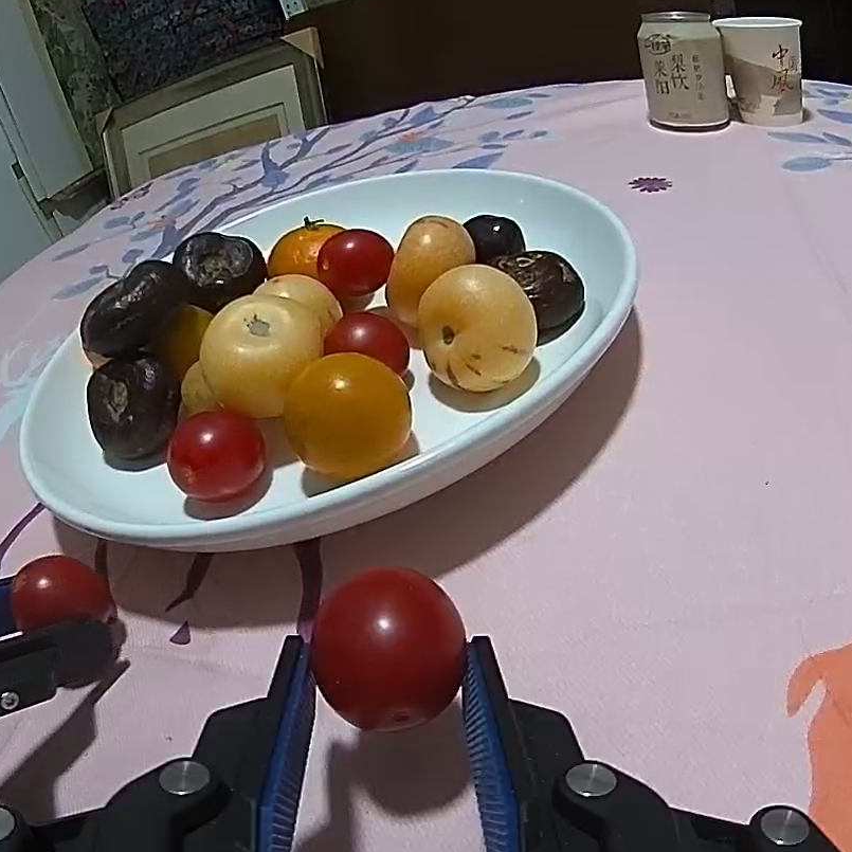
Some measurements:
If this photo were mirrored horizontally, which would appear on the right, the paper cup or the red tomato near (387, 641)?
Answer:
the red tomato
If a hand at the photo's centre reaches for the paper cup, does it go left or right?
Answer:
right
